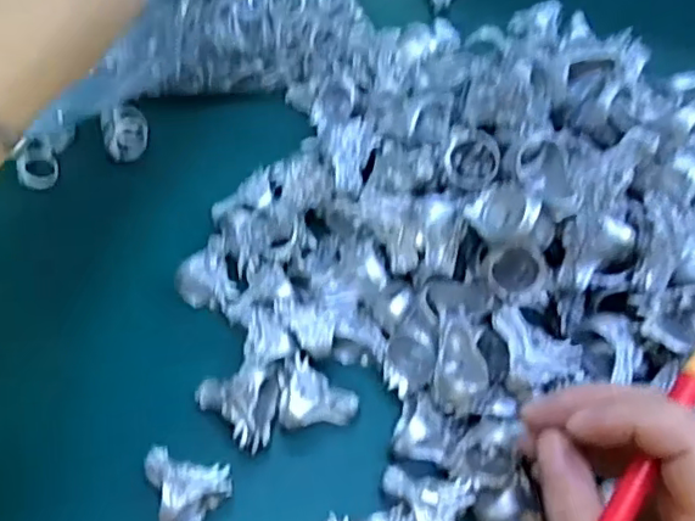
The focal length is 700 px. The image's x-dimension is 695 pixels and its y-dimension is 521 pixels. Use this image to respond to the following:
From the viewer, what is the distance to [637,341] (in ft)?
0.98

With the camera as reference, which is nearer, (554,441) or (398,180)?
(554,441)

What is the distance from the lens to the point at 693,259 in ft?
0.96

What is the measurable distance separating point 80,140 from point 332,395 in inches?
8.48

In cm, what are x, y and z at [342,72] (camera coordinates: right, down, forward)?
(-0.3, -10.6, 39.0)

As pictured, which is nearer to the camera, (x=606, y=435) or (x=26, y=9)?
(x=26, y=9)

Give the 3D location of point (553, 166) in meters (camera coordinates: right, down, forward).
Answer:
(0.089, -0.041, 0.305)

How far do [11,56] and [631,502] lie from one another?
0.772 feet

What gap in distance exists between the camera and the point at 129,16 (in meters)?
0.22

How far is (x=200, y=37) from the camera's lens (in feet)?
1.26

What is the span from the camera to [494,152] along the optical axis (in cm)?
31.6

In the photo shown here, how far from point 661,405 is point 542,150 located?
0.413 feet

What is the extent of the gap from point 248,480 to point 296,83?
0.23m

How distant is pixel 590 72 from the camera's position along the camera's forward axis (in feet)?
1.08

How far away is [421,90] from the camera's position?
1.191 ft

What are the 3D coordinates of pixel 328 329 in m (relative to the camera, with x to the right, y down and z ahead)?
(-0.009, 0.032, 0.330)

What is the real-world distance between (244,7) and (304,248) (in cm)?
14.3

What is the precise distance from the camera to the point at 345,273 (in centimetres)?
33.9

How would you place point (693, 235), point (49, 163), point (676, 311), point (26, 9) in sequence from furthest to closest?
1. point (49, 163)
2. point (676, 311)
3. point (693, 235)
4. point (26, 9)

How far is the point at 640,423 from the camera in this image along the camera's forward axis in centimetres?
22.9

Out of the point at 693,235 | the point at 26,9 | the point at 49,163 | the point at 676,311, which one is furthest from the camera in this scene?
the point at 49,163

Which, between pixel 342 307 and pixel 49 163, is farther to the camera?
pixel 49 163
